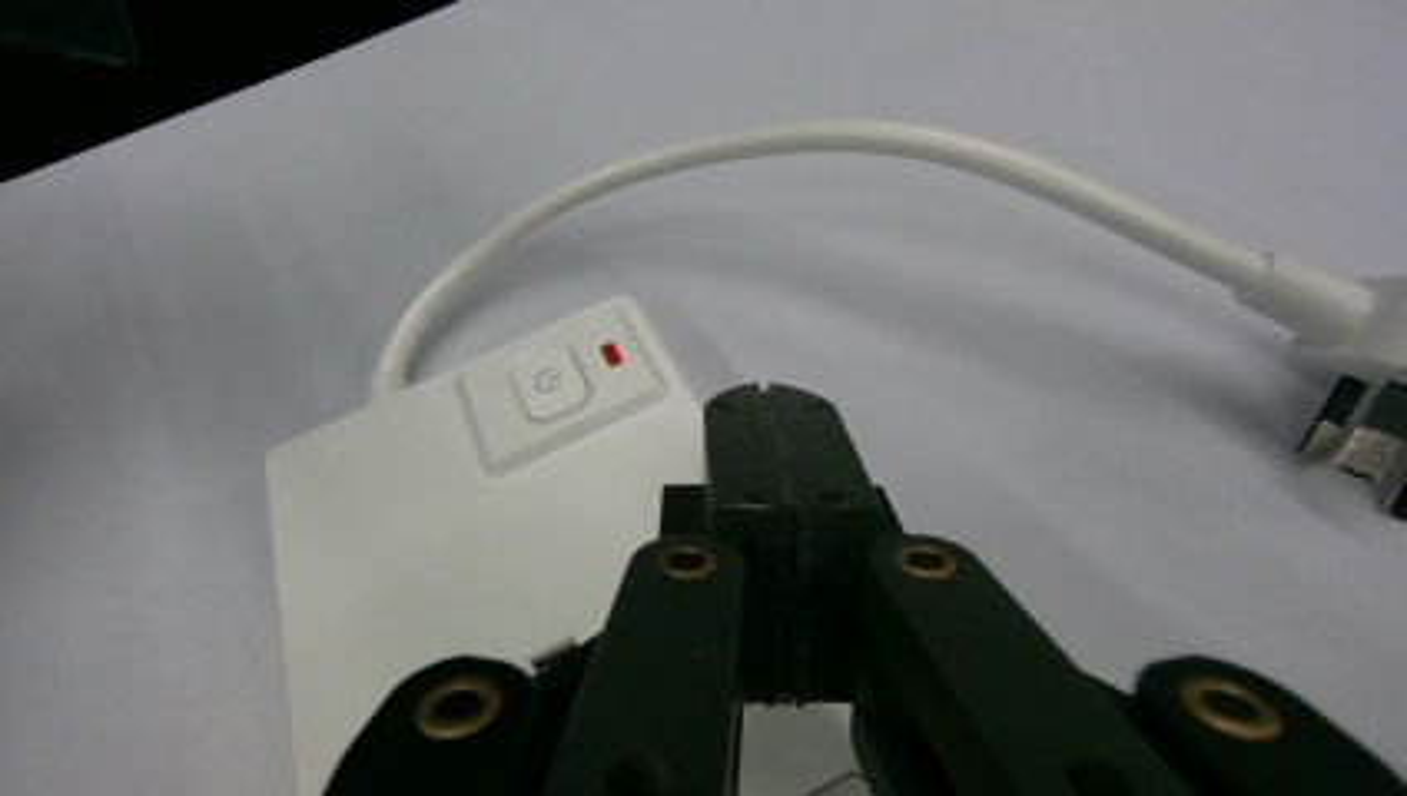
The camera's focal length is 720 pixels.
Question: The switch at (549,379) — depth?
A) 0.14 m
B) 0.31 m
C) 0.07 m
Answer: A) 0.14 m

